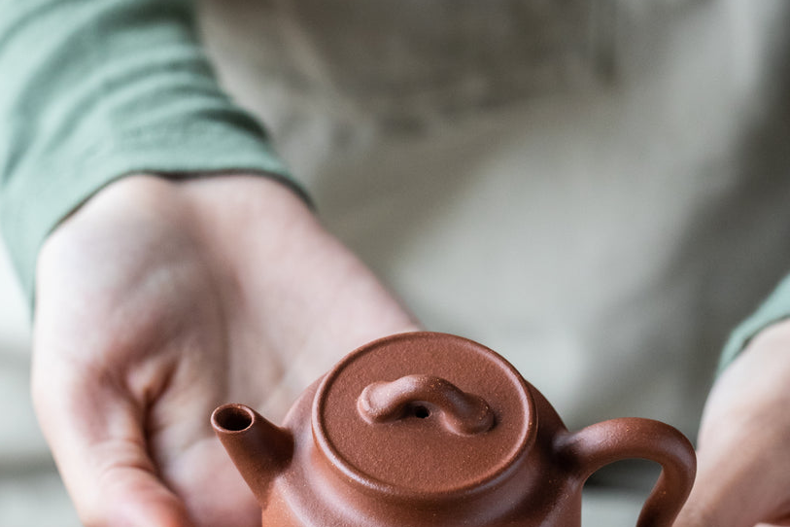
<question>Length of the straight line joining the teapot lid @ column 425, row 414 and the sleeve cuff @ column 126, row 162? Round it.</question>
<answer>17 cm</answer>
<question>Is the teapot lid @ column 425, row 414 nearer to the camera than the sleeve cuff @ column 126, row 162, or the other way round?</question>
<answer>The teapot lid</answer>
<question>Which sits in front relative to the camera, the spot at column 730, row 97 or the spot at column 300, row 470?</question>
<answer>The spot at column 300, row 470</answer>
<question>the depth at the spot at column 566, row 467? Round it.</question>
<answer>49 cm</answer>
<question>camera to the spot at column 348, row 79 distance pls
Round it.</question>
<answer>74 cm</answer>
